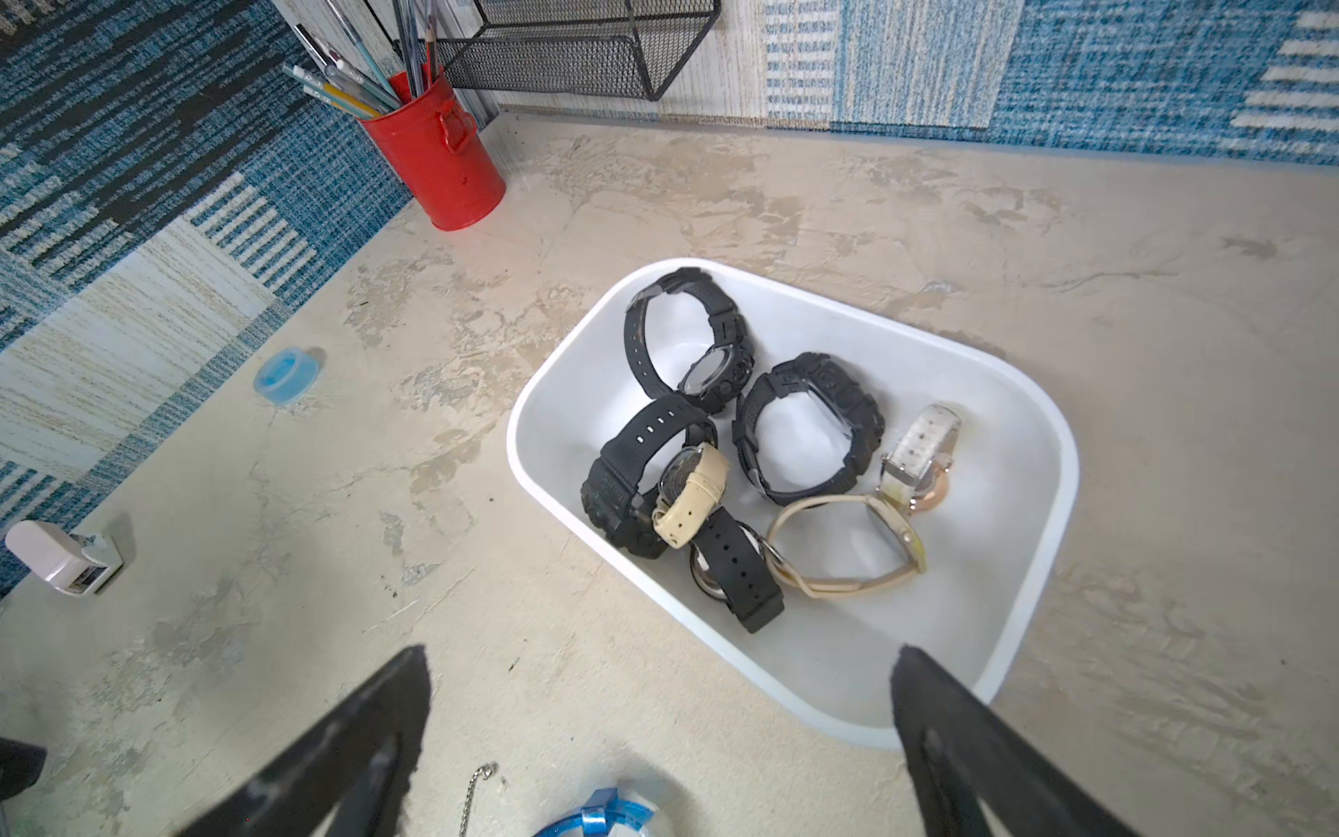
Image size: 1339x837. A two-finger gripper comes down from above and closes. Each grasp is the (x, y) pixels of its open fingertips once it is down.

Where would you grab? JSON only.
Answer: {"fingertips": [[261, 409], [319, 349]]}

